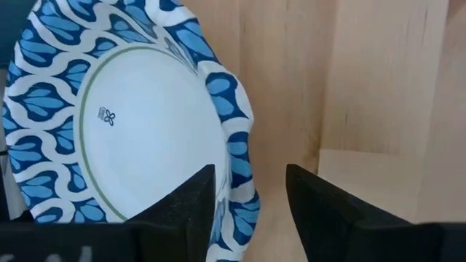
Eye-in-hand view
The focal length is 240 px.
How far should the end effector advance along its axis to be level with the plate at (127, 108) in meters? Return JSON.
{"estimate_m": 0.065}
lateral offset of the plate at (127, 108) from the gripper fingers in meters? Return JSON. Count left as positive.
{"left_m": 0.084}
vertical offset, wrist-cam image, gripper line to the plate at (127, 108)
Report lengths in meters. Return JSON. Use signs: + is up.
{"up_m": 0.013}
